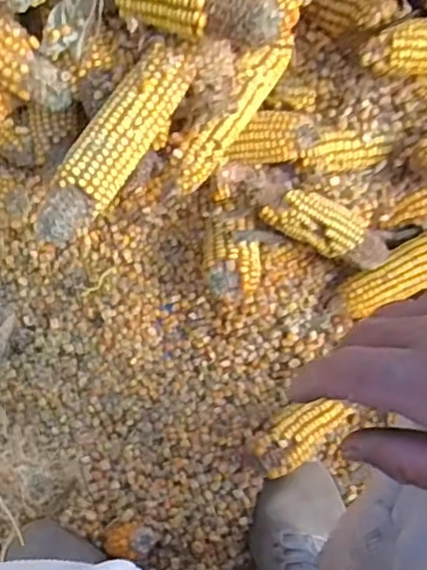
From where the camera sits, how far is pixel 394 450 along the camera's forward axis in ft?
0.866

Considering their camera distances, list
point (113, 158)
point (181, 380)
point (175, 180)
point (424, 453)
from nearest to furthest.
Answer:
point (424, 453) → point (113, 158) → point (175, 180) → point (181, 380)

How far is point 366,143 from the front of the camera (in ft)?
2.303

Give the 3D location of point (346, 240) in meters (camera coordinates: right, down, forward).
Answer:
(0.126, -0.041, 0.665)

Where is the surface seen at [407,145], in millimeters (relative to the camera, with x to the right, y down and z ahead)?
(188, -135, 699)

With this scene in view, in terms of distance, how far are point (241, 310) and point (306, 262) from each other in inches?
3.62

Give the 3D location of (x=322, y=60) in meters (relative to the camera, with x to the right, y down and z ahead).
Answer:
(0.105, -0.221, 0.706)

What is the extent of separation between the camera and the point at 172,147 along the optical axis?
602 mm

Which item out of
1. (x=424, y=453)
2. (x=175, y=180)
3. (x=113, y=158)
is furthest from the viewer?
(x=175, y=180)

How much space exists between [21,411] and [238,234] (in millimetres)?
279

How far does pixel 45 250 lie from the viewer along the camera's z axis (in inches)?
26.77

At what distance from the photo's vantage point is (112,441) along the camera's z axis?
2.118 ft

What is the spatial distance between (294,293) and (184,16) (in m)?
0.309

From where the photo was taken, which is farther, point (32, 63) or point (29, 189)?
point (29, 189)

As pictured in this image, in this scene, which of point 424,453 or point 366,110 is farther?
point 366,110

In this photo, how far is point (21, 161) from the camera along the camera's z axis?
0.621m

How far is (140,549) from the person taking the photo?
570mm

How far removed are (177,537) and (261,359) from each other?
0.663 feet

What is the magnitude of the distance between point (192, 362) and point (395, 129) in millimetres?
309

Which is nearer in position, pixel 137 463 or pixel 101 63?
pixel 101 63

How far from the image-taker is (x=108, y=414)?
658 millimetres

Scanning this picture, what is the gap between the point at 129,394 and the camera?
67.2 centimetres

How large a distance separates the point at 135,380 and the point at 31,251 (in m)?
0.175
